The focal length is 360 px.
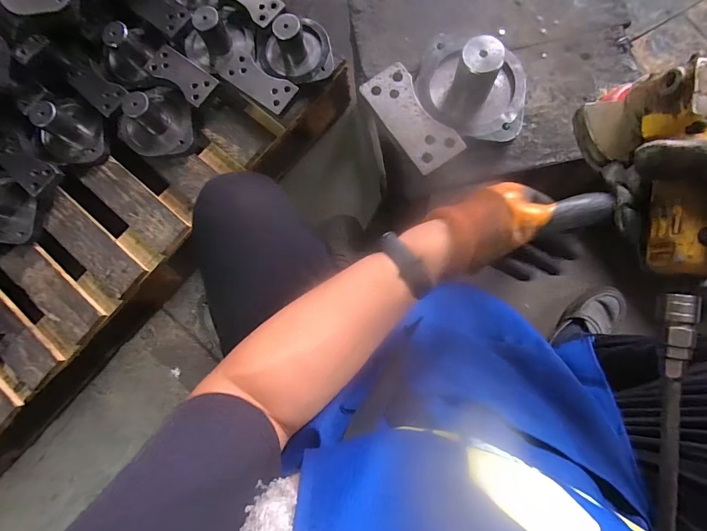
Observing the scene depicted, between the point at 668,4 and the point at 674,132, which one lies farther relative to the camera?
the point at 668,4

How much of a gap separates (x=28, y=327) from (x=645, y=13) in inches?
53.27

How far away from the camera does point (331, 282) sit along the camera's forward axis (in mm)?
293

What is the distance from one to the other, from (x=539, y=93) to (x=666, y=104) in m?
0.237

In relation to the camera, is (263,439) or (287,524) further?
(263,439)

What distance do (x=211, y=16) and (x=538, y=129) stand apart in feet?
1.955

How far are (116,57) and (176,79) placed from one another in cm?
16.0

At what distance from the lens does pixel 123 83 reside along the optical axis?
732mm

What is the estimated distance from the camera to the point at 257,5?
698 mm

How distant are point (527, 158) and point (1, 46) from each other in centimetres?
91.0

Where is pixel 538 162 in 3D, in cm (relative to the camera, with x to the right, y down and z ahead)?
(24.6, -13.7, 48.5)

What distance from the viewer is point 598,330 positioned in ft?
2.169

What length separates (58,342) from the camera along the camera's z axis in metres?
0.701

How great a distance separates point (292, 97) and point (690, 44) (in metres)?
0.766

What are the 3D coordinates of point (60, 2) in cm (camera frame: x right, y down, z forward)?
(-51.4, -46.0, 64.0)

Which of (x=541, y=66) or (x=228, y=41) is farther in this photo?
(x=228, y=41)

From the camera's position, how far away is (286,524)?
0.489 feet

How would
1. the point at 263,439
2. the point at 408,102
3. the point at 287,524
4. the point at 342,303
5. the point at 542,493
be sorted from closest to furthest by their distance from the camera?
the point at 287,524, the point at 542,493, the point at 263,439, the point at 342,303, the point at 408,102

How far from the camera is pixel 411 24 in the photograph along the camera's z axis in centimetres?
52.3

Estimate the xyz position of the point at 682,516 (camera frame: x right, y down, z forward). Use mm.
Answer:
(296, 226, 328)

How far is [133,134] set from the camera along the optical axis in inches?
28.23

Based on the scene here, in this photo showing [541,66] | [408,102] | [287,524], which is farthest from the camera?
[541,66]

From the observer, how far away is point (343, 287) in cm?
28.4
